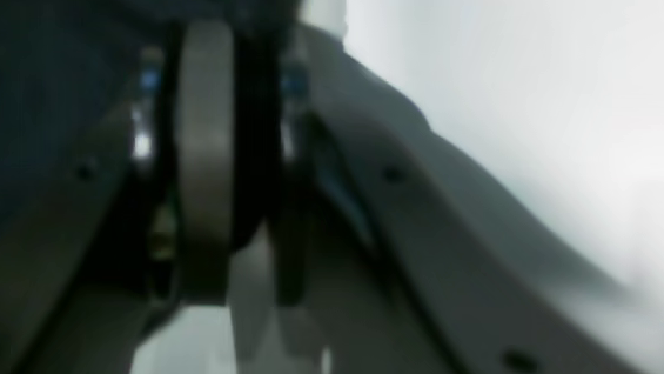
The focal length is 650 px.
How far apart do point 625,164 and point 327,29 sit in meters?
0.057

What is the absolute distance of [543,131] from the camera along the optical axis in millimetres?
120

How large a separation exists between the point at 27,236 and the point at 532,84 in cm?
8.9

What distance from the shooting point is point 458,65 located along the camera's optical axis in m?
0.123

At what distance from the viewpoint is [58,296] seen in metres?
0.062

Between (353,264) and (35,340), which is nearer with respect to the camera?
(35,340)

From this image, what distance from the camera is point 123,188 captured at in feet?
0.266

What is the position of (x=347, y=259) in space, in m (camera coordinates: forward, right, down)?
(0.081, 0.001, 0.009)

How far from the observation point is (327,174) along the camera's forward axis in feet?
0.283

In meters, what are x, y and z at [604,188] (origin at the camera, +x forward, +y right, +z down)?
(0.118, 0.046, 0.000)

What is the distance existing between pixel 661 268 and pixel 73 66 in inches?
4.59

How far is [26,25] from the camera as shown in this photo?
0.133m

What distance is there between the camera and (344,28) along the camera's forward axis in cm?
12.7

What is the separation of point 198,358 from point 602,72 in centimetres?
9.5

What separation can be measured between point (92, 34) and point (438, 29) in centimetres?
7.1

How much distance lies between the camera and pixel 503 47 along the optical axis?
121 millimetres

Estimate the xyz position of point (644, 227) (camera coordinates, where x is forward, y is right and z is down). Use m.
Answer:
(0.117, 0.051, 0.006)

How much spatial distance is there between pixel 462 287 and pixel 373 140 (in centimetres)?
2.8

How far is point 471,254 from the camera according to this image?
0.243 feet
